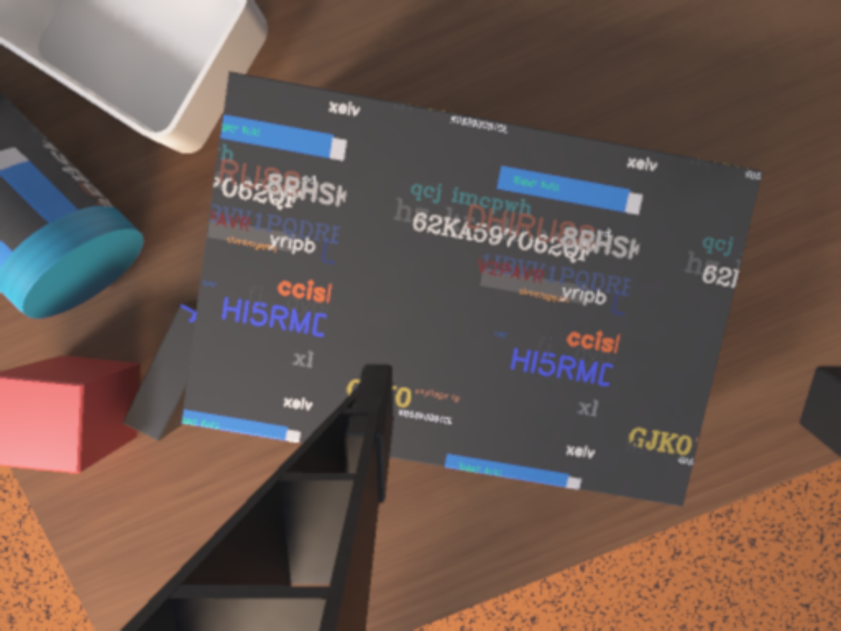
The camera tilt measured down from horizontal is 84°.
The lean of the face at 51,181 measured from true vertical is 31°.
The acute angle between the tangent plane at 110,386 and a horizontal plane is 90°.
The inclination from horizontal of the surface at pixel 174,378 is 0°.
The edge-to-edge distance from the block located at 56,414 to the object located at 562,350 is 5.6 centimeters.
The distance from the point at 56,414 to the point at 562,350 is 22.9 centimeters.
